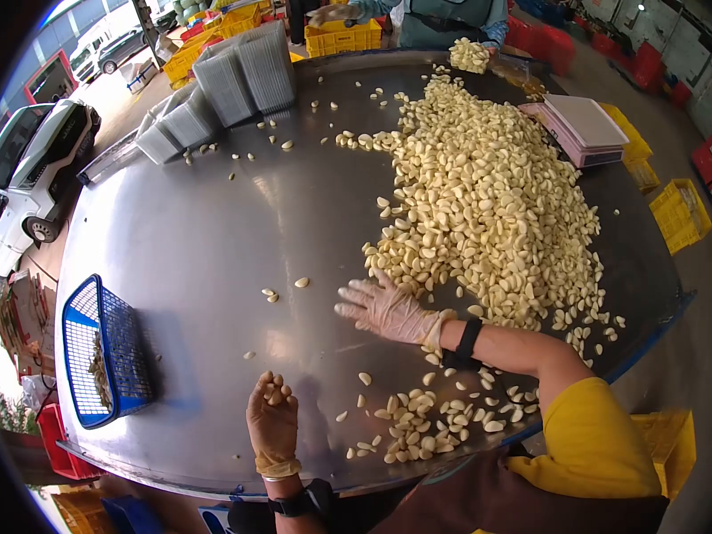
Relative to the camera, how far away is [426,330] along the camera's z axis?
428 millimetres

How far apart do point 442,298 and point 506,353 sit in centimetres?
20.0

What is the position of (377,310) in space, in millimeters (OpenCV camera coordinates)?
(37, 76, 469)

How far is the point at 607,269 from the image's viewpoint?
0.65 meters

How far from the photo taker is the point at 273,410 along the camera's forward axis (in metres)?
0.37

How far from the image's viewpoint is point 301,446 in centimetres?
52.3

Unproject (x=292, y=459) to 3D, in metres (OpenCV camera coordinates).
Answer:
(-0.100, 0.273, 0.315)

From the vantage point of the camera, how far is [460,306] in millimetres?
514

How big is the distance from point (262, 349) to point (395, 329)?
3.017 feet

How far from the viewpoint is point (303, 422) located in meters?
0.53

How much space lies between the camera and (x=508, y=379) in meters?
0.44

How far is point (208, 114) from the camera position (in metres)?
0.68

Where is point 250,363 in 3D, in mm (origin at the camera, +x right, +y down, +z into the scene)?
(-464, 412, 1073)

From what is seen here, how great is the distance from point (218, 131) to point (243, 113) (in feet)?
0.38

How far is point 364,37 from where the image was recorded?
1.57m
